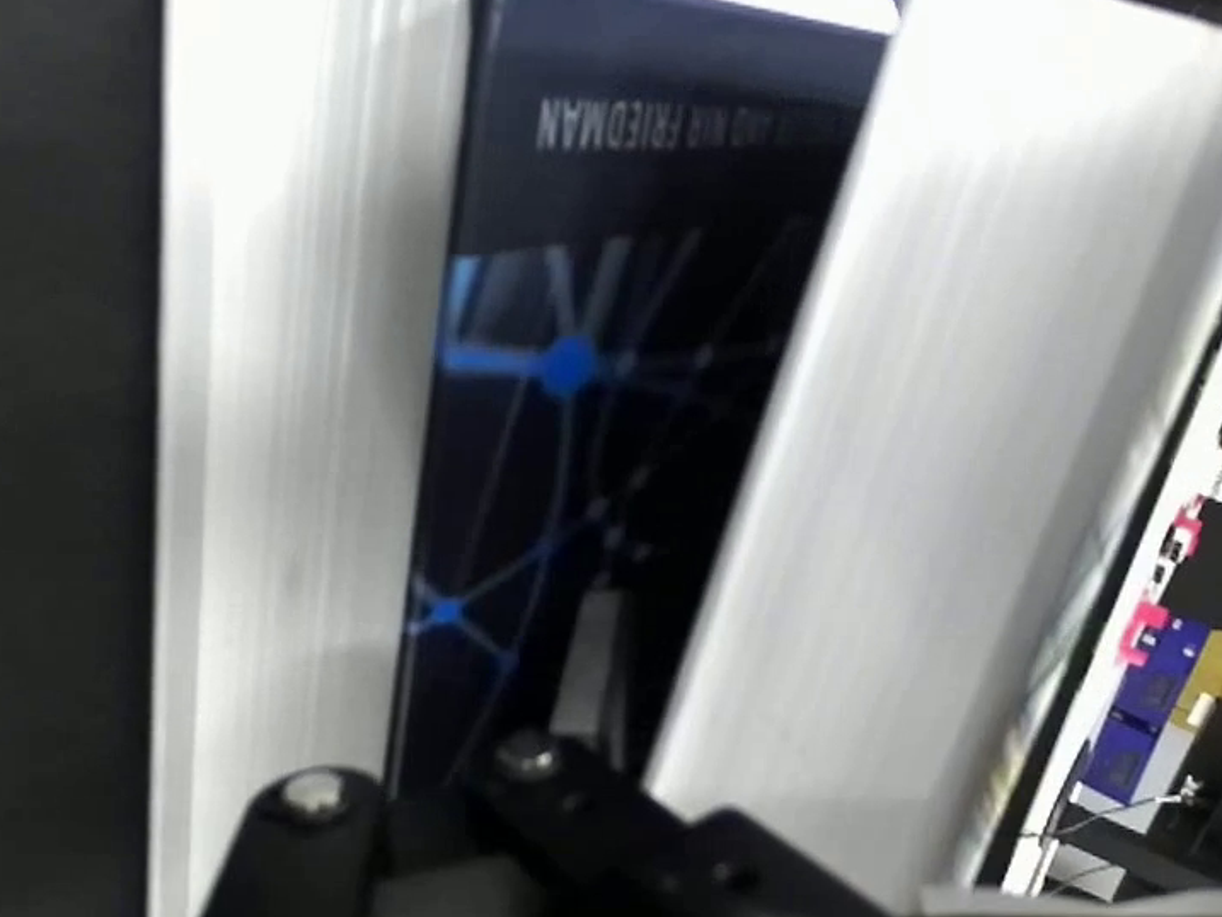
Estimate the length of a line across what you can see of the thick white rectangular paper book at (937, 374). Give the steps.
True size ≈ 4.4 cm
Edges: (800, 317), (1157, 465)
Size in the image = √((1157 - 800)² + (465 - 317)²) = 386 px
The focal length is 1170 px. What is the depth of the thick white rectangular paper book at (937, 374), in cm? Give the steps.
Depth = focal length · true size / size in the image = 1170 · 4.4 / 386 = 13.3 cm
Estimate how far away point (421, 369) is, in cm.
13.4
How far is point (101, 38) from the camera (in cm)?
13.0
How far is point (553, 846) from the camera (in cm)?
10.3
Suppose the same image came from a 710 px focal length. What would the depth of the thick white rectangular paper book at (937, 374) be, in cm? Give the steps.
Depth = focal length · true size / size in the image = 710 · 4.4 / 386 = 8.1 cm
